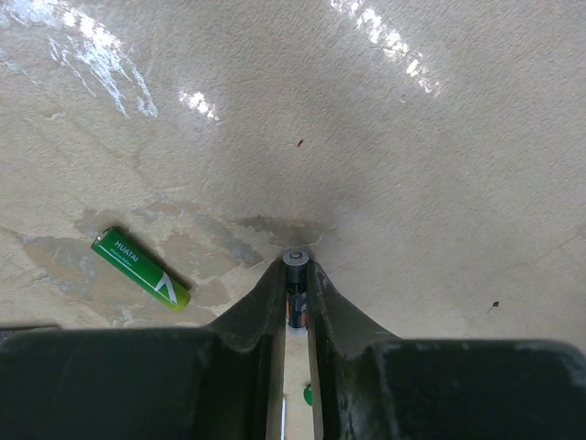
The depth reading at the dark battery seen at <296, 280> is 5.5 inches.
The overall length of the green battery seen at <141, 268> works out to 1.7 inches.
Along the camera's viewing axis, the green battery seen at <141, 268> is 5.3 inches out.
